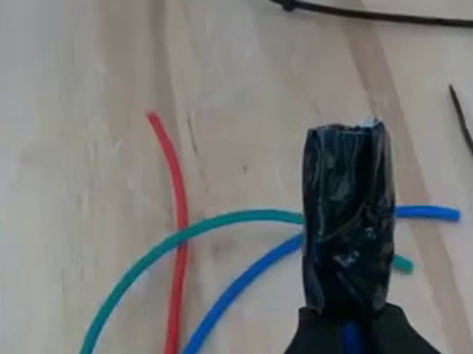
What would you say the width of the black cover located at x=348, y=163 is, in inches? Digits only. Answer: 0.7
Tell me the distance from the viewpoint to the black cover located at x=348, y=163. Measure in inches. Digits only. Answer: 3.9
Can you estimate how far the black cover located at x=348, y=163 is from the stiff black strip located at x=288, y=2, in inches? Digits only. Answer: 8.3
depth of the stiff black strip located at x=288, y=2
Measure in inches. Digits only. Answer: 10.8
